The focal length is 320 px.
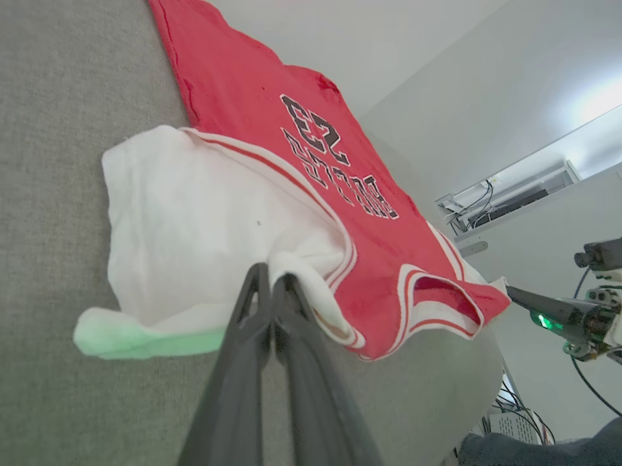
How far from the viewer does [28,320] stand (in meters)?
0.114

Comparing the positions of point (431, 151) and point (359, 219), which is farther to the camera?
point (431, 151)

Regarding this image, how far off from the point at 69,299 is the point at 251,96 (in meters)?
0.235

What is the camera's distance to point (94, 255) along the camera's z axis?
0.460 ft

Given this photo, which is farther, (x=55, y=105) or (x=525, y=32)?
(x=525, y=32)

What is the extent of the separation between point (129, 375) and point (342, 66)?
63.9 centimetres

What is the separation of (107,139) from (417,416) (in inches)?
12.98

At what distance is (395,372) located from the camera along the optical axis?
0.997ft

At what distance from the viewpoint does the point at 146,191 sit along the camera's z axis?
0.508 ft

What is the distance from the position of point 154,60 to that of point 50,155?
0.128 metres

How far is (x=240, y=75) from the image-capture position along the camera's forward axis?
30.1cm

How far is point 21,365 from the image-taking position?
0.108m

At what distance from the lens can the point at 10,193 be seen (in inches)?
4.91

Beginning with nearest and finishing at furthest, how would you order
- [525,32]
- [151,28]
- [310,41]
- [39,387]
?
[39,387], [151,28], [310,41], [525,32]

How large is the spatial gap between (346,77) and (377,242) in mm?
459

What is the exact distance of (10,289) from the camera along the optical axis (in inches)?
4.45

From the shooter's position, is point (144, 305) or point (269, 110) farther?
point (269, 110)

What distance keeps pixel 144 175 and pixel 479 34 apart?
30.18 inches

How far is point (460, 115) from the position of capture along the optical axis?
35.56 inches

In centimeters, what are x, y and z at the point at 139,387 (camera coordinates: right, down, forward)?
(-7.7, 7.0, 13.6)

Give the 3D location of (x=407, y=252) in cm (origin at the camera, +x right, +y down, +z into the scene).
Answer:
(10.3, 2.1, 36.3)

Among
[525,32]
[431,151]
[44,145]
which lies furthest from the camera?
[431,151]

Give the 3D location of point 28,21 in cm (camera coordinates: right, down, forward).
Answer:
(-17.3, -13.1, 16.8)
